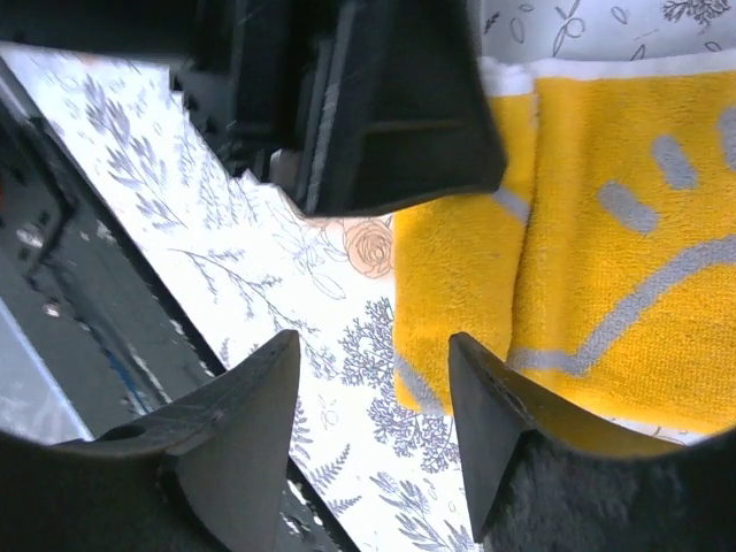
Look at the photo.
Q: Now find how far the point at (281, 225) is from the point at (374, 336). In meters, please. Just the number.
A: 0.072
Q: Depth of the point at (352, 108) from the viewer (meters)? Just the number.
A: 0.110
Q: As seen in the photo, which lies farther from the camera: the point at (361, 209) or the point at (489, 308)?
A: point at (489, 308)
Q: Of the point at (281, 225) and the point at (33, 506), which lies nearer to the camera?
A: point at (33, 506)
Q: What depth does the camera see the point at (401, 35) at (meters)? Just the number.
A: 0.123
Q: What depth does the camera see the point at (374, 336) at (meters)? Just the number.
A: 0.237
